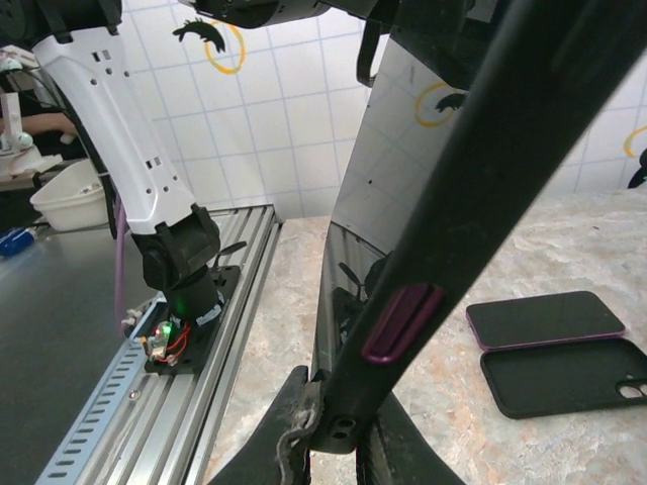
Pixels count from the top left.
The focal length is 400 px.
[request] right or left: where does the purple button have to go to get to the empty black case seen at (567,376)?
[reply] Right.
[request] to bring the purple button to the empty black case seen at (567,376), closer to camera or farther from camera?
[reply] Farther.
